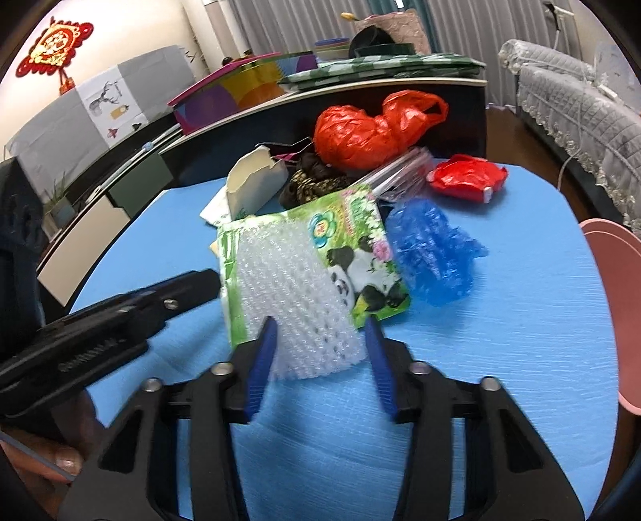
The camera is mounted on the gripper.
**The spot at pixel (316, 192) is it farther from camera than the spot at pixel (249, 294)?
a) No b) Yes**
b

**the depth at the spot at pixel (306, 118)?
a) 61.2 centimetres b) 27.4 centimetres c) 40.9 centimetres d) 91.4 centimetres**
b

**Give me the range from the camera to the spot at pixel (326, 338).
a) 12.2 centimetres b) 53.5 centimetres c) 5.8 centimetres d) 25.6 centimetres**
a

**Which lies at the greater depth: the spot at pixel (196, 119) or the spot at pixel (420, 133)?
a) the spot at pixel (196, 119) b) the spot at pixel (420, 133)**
a

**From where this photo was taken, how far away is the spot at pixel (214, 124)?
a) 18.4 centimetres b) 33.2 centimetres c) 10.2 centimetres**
b

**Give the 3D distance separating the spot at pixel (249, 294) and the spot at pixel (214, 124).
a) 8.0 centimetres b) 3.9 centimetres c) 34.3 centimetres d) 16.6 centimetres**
c

